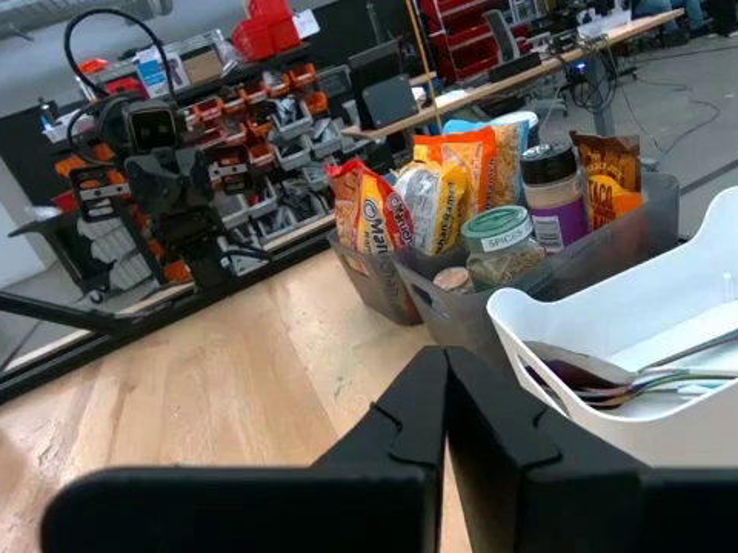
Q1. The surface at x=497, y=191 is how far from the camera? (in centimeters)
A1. Approximately 48.9 cm.

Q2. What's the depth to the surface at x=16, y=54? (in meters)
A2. Approximately 4.322 m.

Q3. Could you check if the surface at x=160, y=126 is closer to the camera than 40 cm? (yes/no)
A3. no

